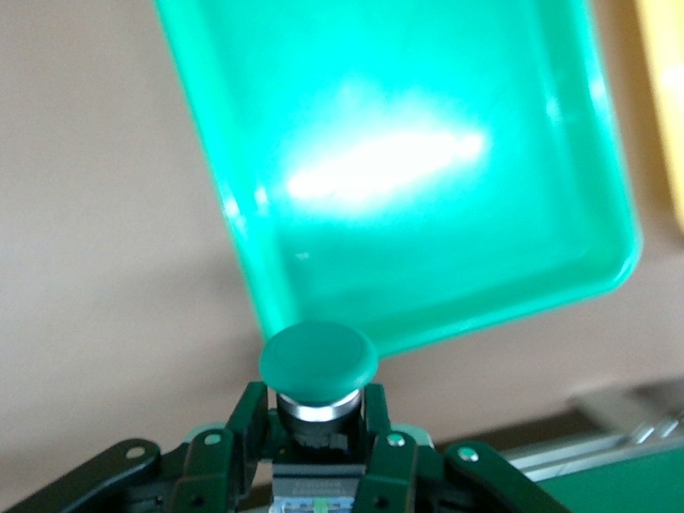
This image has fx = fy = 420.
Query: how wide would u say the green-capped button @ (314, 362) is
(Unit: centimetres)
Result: About 3.7 cm.
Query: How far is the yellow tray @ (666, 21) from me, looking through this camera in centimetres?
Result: About 24.7 cm.
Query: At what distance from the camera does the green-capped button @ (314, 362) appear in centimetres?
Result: About 12.7 cm.
